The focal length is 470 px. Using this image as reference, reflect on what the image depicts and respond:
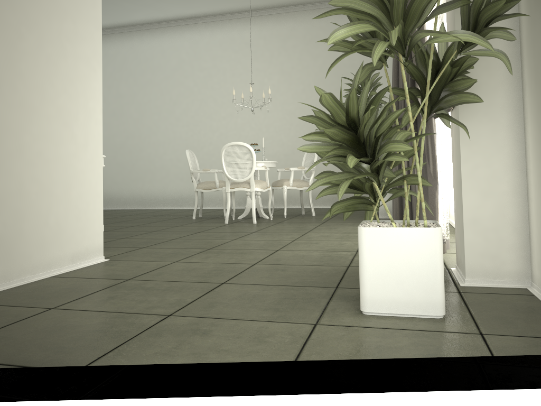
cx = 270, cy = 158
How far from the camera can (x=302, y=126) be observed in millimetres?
9158

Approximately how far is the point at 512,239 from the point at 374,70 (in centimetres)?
110

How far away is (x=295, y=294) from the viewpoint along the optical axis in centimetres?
226

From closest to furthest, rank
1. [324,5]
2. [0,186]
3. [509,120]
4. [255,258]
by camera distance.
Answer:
[509,120]
[0,186]
[255,258]
[324,5]

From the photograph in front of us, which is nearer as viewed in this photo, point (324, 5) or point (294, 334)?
point (294, 334)

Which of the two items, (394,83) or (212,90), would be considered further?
(212,90)

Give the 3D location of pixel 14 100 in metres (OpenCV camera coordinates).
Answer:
(-1.46, -0.33, 2.65)

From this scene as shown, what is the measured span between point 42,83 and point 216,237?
7.62 ft

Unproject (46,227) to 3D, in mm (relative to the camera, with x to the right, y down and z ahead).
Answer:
(-1371, 417, 2858)

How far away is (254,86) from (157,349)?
818cm

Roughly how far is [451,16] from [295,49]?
6.86 meters

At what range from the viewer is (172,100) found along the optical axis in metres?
9.93

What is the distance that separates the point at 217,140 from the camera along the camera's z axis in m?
9.63

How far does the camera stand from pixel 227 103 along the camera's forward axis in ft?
31.5

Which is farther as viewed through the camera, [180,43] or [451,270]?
[180,43]

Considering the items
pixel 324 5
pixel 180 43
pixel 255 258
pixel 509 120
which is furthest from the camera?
pixel 180 43

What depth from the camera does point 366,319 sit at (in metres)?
1.84

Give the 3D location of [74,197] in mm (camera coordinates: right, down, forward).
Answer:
(-1307, 260, 3107)

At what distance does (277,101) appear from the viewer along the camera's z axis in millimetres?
9319

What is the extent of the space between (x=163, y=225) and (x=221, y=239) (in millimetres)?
1766

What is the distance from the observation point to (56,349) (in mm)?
1573

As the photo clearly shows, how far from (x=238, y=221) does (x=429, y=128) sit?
394 cm

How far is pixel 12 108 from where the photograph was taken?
2638 millimetres
